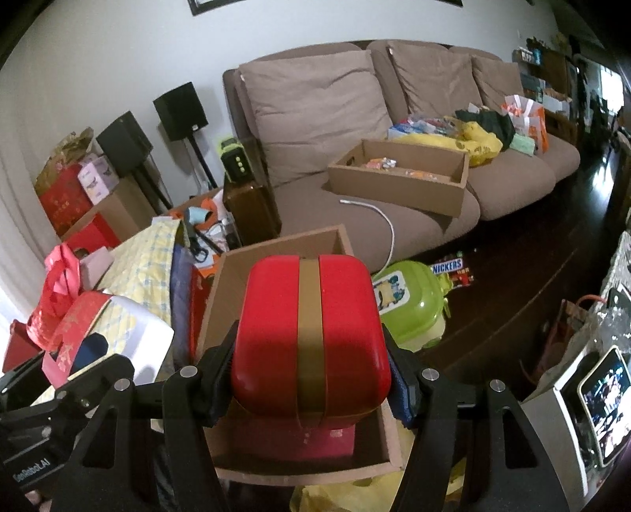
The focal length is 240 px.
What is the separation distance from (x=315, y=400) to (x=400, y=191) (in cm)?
57.1

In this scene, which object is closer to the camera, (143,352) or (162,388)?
(162,388)

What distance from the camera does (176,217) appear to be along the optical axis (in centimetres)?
78.0

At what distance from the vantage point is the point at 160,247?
0.391m

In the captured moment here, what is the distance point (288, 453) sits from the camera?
0.234 m

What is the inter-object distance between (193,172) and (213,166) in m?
0.110

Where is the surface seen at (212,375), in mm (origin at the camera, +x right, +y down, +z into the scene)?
(-35, 41, 75)

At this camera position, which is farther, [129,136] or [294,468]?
[129,136]

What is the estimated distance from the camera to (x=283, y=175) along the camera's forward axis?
2.659 ft

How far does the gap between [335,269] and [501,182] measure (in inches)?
32.45

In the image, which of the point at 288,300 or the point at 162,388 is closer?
the point at 162,388

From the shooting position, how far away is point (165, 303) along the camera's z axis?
12.06 inches

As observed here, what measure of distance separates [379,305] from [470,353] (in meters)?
0.420

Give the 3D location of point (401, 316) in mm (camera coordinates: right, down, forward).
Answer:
(199, 120, 492)

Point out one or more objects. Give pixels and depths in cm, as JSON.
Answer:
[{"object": "pink-red box", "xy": [316, 441], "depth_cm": 24.1}, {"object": "rounded red tin", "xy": [312, 335], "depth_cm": 8.3}, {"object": "green lidded container", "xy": [410, 303], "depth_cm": 49.1}]

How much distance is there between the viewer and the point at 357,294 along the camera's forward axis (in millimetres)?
98

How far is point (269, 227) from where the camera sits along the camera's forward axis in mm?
535

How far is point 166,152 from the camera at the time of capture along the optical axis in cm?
96.3
